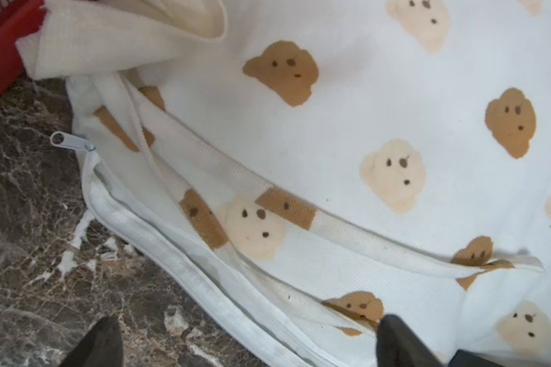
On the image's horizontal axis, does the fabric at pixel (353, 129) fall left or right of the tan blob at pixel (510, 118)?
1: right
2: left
2
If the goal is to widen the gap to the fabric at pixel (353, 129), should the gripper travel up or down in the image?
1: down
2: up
1
